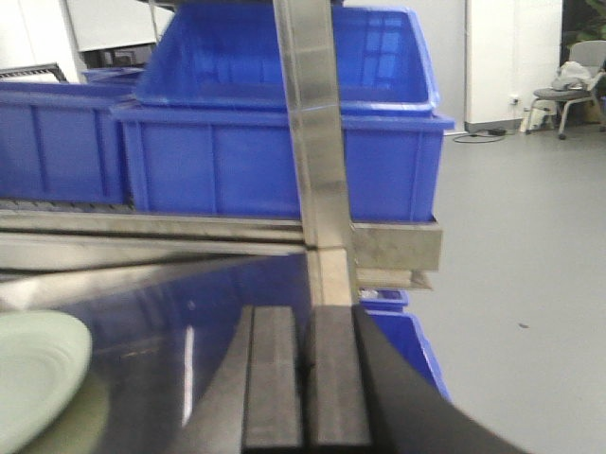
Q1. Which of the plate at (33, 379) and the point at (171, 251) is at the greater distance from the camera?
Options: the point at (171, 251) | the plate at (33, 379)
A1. the point at (171, 251)

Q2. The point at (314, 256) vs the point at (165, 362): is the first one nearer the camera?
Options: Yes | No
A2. No

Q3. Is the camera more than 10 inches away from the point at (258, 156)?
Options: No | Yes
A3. Yes

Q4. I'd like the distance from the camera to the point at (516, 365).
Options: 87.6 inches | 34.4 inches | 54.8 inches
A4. 54.8 inches

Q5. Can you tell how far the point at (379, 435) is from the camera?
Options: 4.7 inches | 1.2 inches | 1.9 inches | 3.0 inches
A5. 3.0 inches

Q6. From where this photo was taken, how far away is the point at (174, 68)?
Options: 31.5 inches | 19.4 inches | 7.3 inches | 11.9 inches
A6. 31.5 inches

